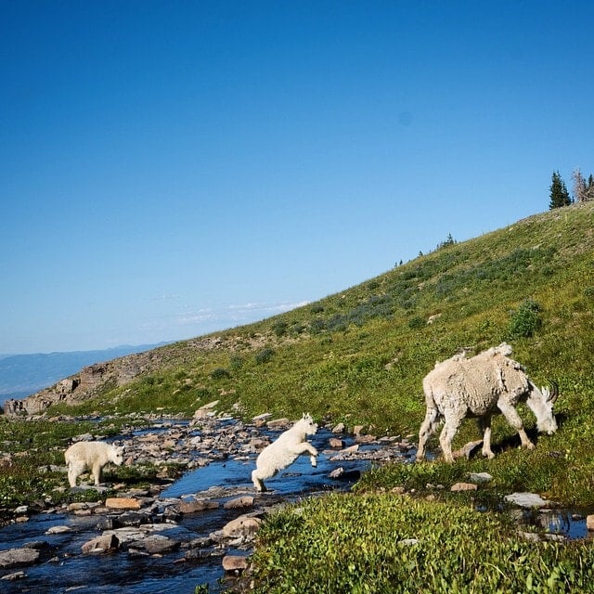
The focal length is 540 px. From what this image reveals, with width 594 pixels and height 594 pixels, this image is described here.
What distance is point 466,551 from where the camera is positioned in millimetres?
7168

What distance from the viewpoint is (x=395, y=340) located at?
33594mm

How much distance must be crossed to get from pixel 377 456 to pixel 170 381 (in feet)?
105

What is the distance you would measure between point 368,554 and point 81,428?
2802cm

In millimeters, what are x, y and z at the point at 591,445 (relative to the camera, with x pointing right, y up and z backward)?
(6673, -3352, -12133)

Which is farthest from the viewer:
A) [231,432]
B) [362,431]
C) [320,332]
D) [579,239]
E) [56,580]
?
[320,332]

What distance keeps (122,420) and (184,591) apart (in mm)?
28280

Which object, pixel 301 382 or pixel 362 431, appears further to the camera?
pixel 301 382

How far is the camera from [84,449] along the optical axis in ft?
52.8

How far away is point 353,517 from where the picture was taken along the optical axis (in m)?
9.28

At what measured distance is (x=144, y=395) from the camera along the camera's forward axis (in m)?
43.9

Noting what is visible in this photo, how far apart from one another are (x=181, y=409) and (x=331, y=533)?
30.1 m

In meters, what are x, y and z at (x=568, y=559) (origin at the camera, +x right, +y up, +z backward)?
(3.27, -3.15, -6.45)

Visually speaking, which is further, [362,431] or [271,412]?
[271,412]

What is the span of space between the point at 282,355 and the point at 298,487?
2983 centimetres

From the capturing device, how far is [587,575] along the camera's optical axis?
5.73 metres

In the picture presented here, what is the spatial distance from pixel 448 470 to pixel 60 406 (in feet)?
154

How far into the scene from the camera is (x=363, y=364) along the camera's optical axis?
29703mm

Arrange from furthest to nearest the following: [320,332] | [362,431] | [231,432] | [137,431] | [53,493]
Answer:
[320,332] → [137,431] → [231,432] → [362,431] → [53,493]

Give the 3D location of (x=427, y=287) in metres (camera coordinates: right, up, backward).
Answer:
(12.97, 0.97, -53.31)

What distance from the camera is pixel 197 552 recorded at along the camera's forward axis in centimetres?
945

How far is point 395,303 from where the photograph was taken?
50.5 meters

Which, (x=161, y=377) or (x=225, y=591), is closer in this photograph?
(x=225, y=591)
